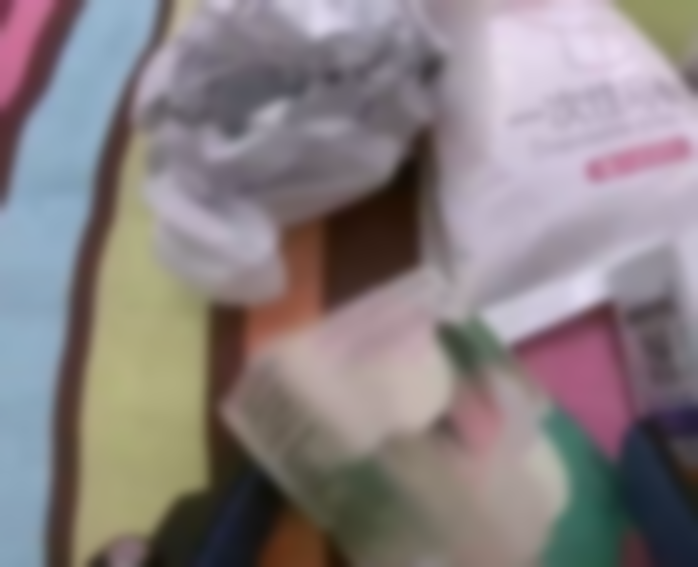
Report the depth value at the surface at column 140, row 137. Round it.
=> 15 centimeters.
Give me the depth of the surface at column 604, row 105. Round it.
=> It's about 12 centimeters away.
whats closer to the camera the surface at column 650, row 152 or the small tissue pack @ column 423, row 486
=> The small tissue pack @ column 423, row 486 sits closer.
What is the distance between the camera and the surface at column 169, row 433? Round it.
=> About 12 centimeters.
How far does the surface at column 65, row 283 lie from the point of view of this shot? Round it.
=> 13 centimeters or so.
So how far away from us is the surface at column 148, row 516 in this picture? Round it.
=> Maybe 11 centimeters.
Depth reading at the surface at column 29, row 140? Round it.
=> Close to 15 centimeters.
